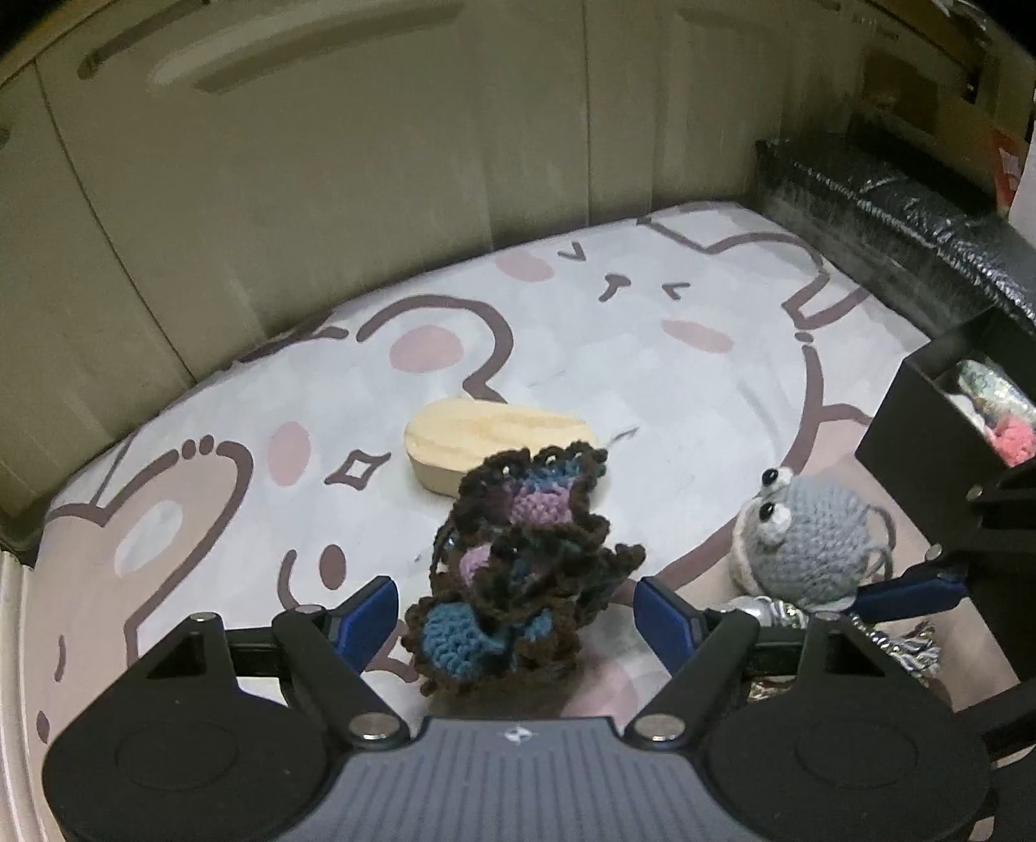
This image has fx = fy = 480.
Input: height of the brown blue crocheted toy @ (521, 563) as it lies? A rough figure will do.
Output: Approximately 3 in
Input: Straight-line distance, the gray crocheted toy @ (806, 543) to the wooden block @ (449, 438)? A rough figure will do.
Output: Approximately 6 in
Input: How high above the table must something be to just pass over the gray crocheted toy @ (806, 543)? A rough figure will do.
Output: Approximately 2 in
